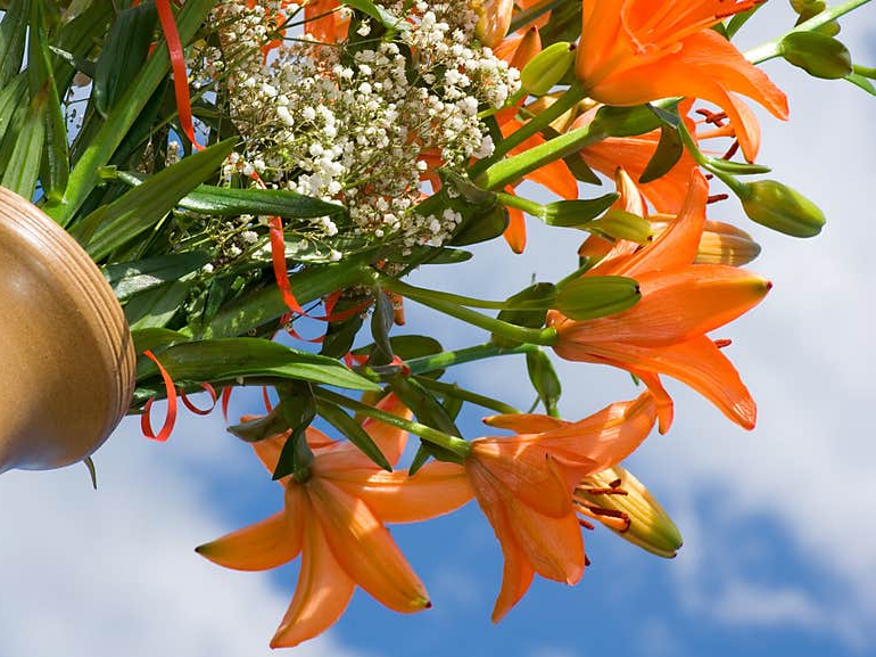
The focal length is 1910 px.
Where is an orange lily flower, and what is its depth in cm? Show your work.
Location: (341, 528)
Endpoints: (271, 642), (455, 465)
Size in the image = sqrt((455 - 271)**2 + (642 - 465)**2) = 255 px
Real size ~ 12.4 cm
Depth = focal length * real size / size in the image = 1910 * 12.4 / 255 = 92.9 cm
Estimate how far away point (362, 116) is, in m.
0.846
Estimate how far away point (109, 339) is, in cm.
78.5
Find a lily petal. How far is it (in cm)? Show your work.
Location: (314, 591)
Endpoints: (300, 642), (319, 522)
Size in the image = sqrt((319 - 300)**2 + (642 - 522)**2) = 121 px
Real size ~ 5.9 cm
Depth = focal length * real size / size in the image = 1910 * 5.9 / 121 = 93.1 cm
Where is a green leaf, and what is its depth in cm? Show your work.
Location: (250, 363)
Endpoints: (141, 363), (378, 386)
Size in the image = sqrt((378 - 141)**2 + (386 - 363)**2) = 238 px
Real size ~ 10.5 cm
Depth = focal length * real size / size in the image = 1910 * 10.5 / 238 = 84.3 cm
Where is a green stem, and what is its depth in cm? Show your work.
Location: (470, 315)
Endpoints: (379, 281), (554, 343)
Size in the image = sqrt((554 - 379)**2 + (343 - 281)**2) = 186 px
Real size ~ 8.6 cm
Depth = focal length * real size / size in the image = 1910 * 8.6 / 186 = 88.3 cm
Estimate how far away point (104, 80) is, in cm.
83.9
